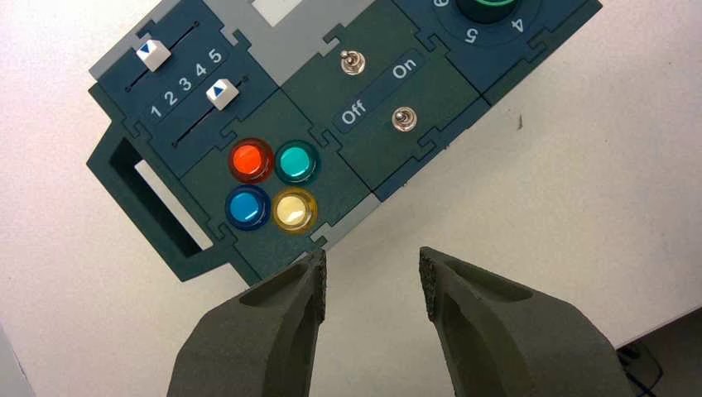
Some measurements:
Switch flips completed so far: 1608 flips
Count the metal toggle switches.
Two
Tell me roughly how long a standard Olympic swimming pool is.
A standard Olympic swimming pool is 50 metres long.
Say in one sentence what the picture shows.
The picture shows a gripper's dark fingers near a puzzle-like control board with sliders, buttons and switches on a pale surface.
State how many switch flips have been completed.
1608 flips
Looking at this photo, what's the depth of pixel 416,35?
24.7 cm
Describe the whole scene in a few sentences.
A dark green, blue and grey control board made of interlocking panels lies at an angle on a pale surface. It has white sliders, coloured round buttons, metal toggle switches and part of a green knob. Two dark gripper fingers reach in from the bottom of the view.
Does the top slider at 152,55 fall at a range of less than 14 cm from the camera? Yes or no?
No
